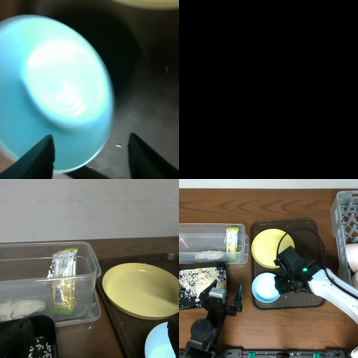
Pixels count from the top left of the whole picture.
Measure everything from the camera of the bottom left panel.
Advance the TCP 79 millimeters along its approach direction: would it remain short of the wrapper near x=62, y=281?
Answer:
Yes.
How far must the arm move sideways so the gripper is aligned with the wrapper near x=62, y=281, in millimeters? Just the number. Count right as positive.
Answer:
-54
